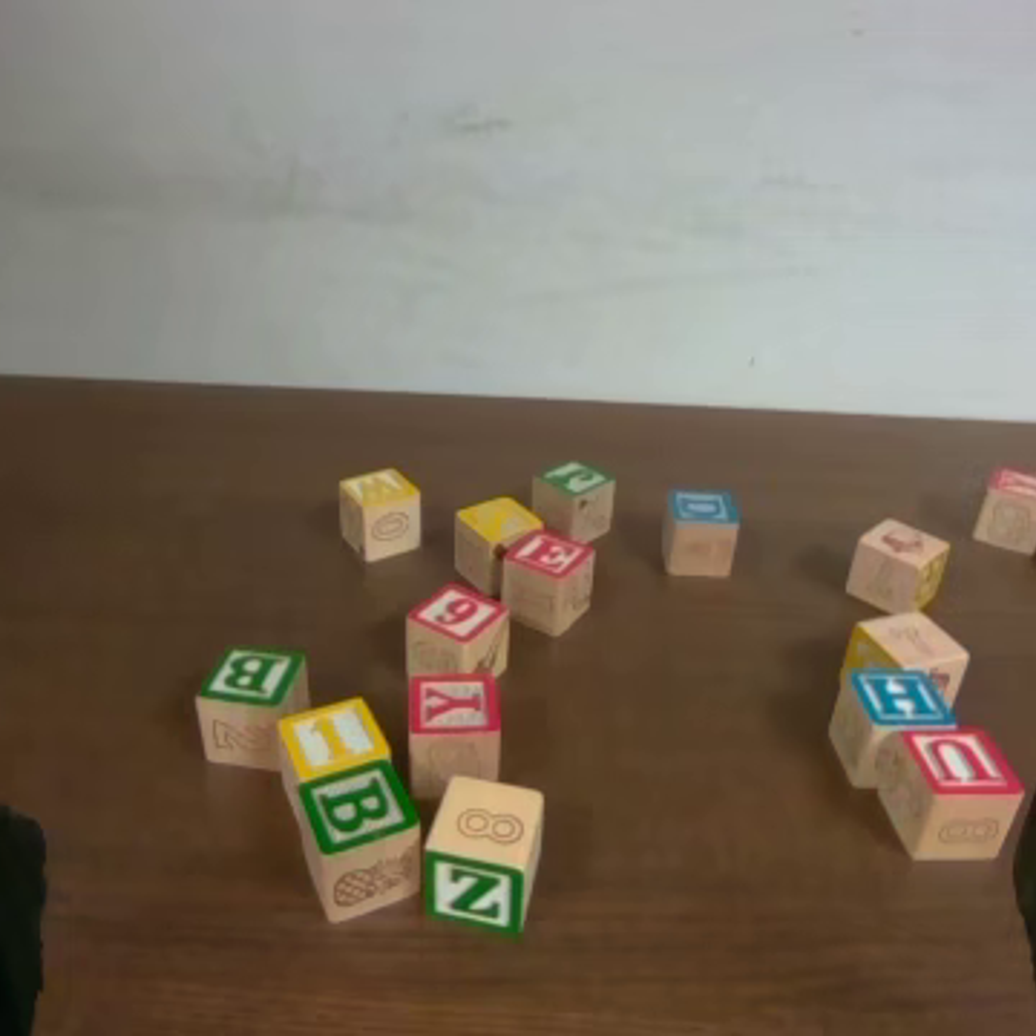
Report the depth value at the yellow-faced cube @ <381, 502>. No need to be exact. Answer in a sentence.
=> The depth is 17 inches.
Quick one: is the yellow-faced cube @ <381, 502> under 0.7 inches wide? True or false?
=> False
